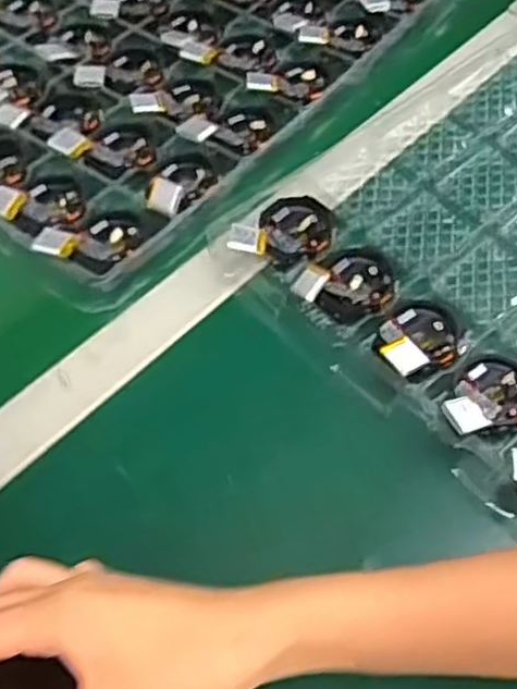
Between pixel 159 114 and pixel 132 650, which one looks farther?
pixel 159 114

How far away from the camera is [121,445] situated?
43.9cm

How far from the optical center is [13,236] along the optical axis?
525 mm

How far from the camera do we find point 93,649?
0.283m

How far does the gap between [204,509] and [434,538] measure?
0.122 meters

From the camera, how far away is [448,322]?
0.462m

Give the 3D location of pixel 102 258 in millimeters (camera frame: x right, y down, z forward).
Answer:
(-96, -54, 516)

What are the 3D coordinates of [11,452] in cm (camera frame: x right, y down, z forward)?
(-13.5, 6.2, 45.2)

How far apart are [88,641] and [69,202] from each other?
34.7 centimetres

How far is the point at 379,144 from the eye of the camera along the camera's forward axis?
56.8 centimetres

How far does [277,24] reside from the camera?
2.135 feet

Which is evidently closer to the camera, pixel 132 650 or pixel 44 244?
pixel 132 650

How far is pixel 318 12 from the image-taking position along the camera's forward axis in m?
0.665

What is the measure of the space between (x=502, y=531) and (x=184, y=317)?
23.4cm

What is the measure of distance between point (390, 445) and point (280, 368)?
0.276 feet

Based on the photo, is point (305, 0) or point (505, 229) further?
point (305, 0)

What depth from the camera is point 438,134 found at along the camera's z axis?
567mm

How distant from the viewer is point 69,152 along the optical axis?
1.866 feet

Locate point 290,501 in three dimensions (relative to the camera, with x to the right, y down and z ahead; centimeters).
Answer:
(1.8, 8.4, 40.3)

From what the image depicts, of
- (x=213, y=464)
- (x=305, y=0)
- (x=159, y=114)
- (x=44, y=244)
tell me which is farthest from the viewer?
(x=305, y=0)

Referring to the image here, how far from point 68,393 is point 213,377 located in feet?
0.281

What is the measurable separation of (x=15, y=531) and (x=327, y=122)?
368 mm

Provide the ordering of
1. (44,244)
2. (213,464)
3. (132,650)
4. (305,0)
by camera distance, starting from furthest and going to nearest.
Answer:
1. (305,0)
2. (44,244)
3. (213,464)
4. (132,650)
